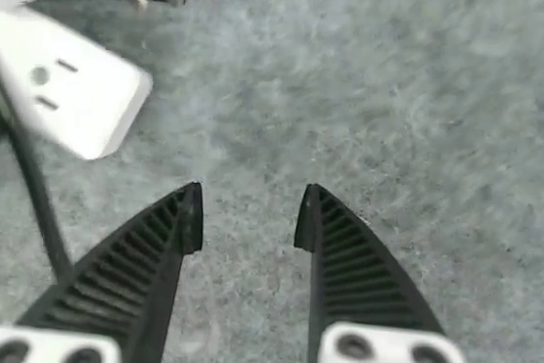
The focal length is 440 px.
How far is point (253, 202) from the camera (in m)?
0.154
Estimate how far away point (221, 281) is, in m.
0.156
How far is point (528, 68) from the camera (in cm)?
15.2
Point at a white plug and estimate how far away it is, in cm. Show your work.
Position in the image: (77, 94)
Endpoints: (24, 123), (76, 32)
Span in the image = √((76 − 24)² + (123 − 32)²) = 105 px
Real span ≈ 3.0 cm
Depth = focal length × real span / span in the image = 440 × 3.0 / 105 = 12.6 cm
